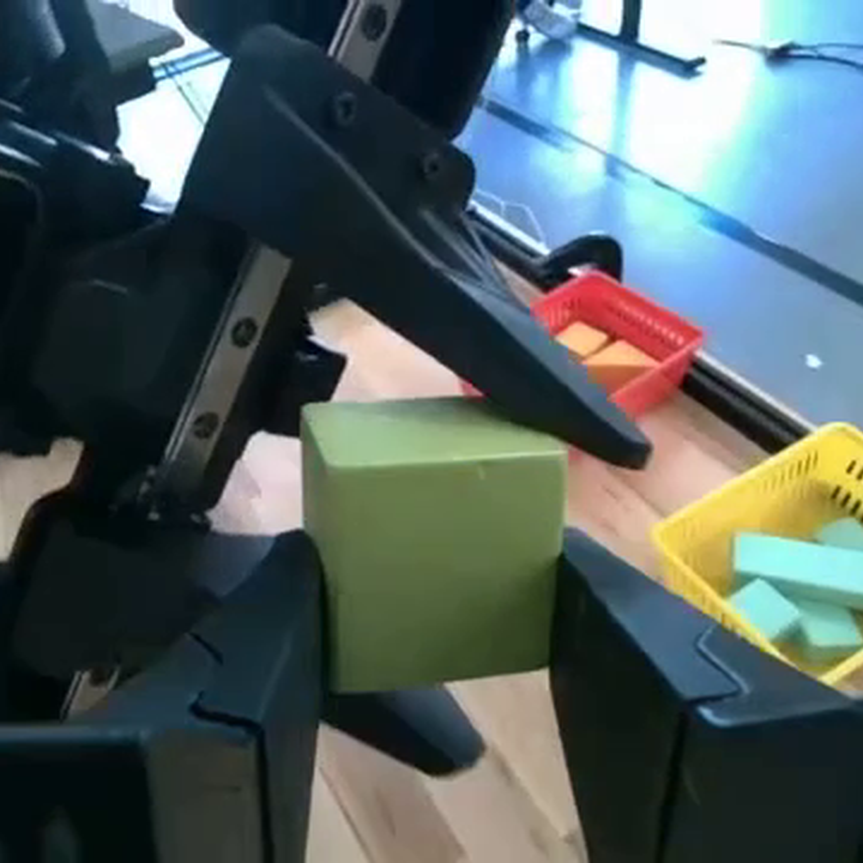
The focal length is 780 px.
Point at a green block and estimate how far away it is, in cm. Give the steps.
Position in the image: (430, 480)
Edges: (317, 548), (559, 538)
Apparent size = sqrt((559 - 317)**2 + (548 - 538)**2) = 242 px
True size ~ 3.0 cm
Depth = focal length * true size / apparent size = 780 * 3.0 / 242 = 9.7 cm
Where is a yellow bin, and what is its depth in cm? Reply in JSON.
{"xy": [830, 478], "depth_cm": 48.0}
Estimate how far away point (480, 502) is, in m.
0.094
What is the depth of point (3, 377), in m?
0.142
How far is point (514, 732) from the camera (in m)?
0.426
